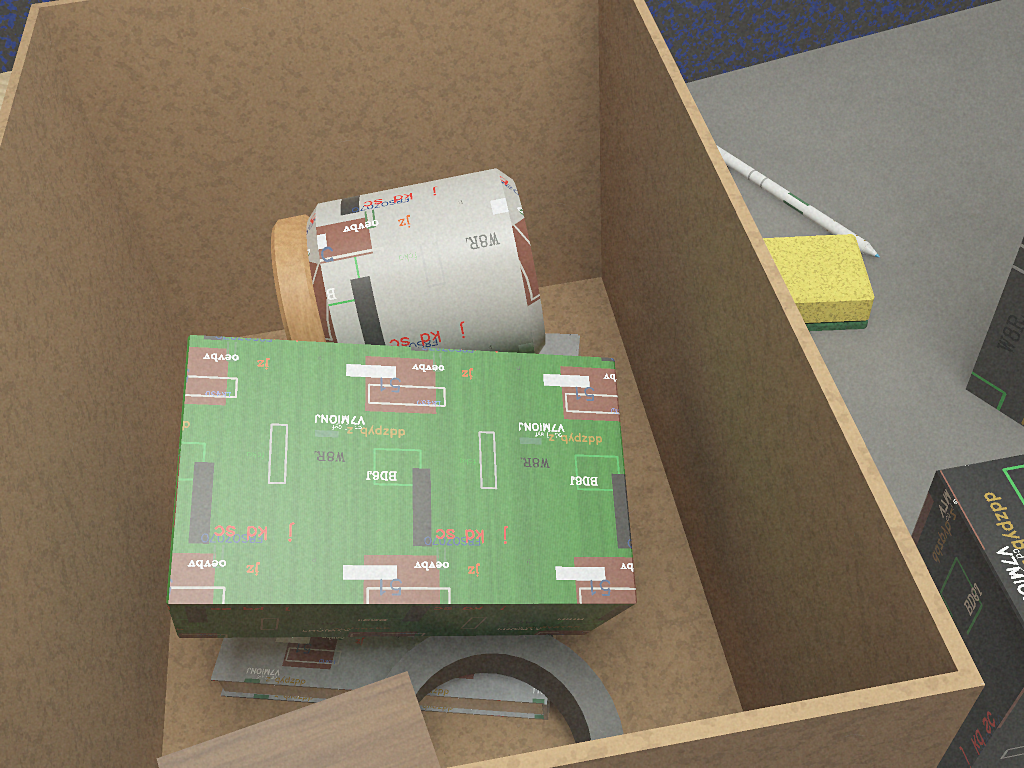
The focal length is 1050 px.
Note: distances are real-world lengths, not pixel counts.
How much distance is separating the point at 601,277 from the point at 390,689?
34.3 cm

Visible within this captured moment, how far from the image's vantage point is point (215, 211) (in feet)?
1.832

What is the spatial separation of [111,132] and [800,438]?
37.4cm

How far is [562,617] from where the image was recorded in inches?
15.81

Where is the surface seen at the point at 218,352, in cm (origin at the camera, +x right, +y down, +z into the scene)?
(-10.8, -1.2, 38.4)

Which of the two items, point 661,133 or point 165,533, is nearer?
point 661,133

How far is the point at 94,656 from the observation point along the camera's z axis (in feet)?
1.315

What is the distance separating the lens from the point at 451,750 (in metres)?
0.450

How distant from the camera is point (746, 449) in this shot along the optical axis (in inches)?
14.73

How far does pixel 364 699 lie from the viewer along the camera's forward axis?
35.2 cm

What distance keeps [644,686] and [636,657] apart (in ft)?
0.047

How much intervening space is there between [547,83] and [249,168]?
6.28 inches

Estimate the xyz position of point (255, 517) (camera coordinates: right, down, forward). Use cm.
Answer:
(-8.9, 4.6, 36.4)

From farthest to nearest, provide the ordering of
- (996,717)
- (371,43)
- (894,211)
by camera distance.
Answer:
1. (894,211)
2. (371,43)
3. (996,717)

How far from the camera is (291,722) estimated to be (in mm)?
343

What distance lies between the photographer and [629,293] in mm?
554

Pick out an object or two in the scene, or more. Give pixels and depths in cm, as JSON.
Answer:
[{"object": "box", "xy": [396, 492], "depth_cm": 37.9}]

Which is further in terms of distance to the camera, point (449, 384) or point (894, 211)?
point (894, 211)
